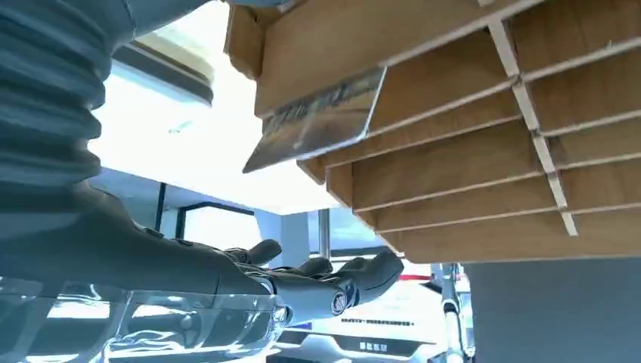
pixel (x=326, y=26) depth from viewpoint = 0.134 m.
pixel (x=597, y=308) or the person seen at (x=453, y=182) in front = Person not found.
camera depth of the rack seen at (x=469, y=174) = 0.152 m.
